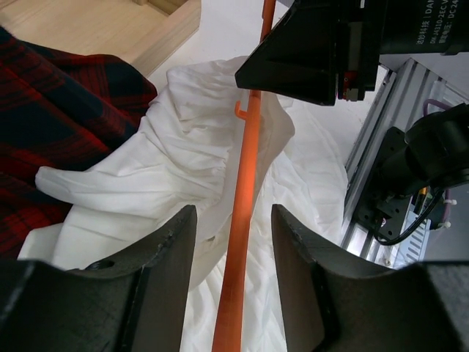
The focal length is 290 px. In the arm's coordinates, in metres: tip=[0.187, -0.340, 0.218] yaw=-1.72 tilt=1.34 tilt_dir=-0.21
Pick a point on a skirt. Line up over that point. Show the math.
Skirt: pixel (176, 158)
Going straight down, the gripper lands at: (190, 264)
Gap right in the image ~ -0.027 m
Gap up in the image ~ 0.097 m
Image right, in the arm's axes = (cos(yaw), sin(yaw)) = (cos(-1.72), sin(-1.72)) = (-0.149, -0.989)
Image up, in the arm's axes = (-sin(yaw), cos(yaw)) = (0.989, -0.149)
Move = gap right * image right + gap up * image up = -0.027 * (-0.149, -0.989) + 0.097 * (0.989, -0.149) = (0.100, 0.012) m
Target = tip + move = (0.187, -0.340) + (0.100, 0.012) = (0.287, -0.328) m
Length of the move = sqrt(0.100**2 + 0.012**2) = 0.101 m
Already lined up (within 0.02 m)? 0.101 >= 0.02, so no
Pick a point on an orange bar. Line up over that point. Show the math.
Orange bar: pixel (248, 177)
Going straight down, the gripper lands at: (190, 264)
Gap right in the image ~ 0.015 m
Gap up in the image ~ 0.024 m
Image right, in the arm's axes = (cos(yaw), sin(yaw)) = (cos(-1.72), sin(-1.72)) = (-0.149, -0.989)
Image up, in the arm's axes = (-sin(yaw), cos(yaw)) = (0.989, -0.149)
Move = gap right * image right + gap up * image up = 0.015 * (-0.149, -0.989) + 0.024 * (0.989, -0.149) = (0.022, -0.018) m
Target = tip + move = (0.187, -0.340) + (0.022, -0.018) = (0.209, -0.358) m
Length of the move = sqrt(0.022**2 + (-0.018)**2) = 0.028 m
Already lined up (within 0.02 m)? 0.028 >= 0.02, so no
